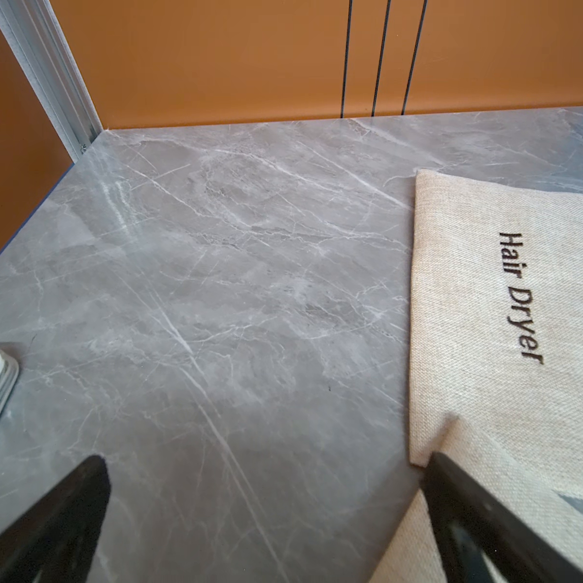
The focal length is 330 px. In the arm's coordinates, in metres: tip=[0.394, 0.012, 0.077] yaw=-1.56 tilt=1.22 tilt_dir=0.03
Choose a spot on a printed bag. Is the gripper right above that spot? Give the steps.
Printed bag: at (568, 328)
Where the gripper would land: (277, 516)
Offset right in the image: about 0.164 m
Offset up in the image: about 0.078 m
Image right, in the arm's axes = (cos(yaw), sin(yaw)) = (cos(-1.56), sin(-1.56)) = (0.011, -1.000)
Image up, in the arm's axes = (-sin(yaw), cos(yaw)) = (1.000, 0.011)
Move = offset right * image right + offset up * image up = 0.164 * (0.011, -1.000) + 0.078 * (1.000, 0.011) = (0.080, -0.163) m
Target = tip + move = (0.394, 0.012) + (0.080, -0.163) = (0.474, -0.151) m
Distance to move = sqrt(0.080^2 + (-0.163)^2) = 0.182 m
Lined up (within 0.02 m)? 0.182 >= 0.02, so no
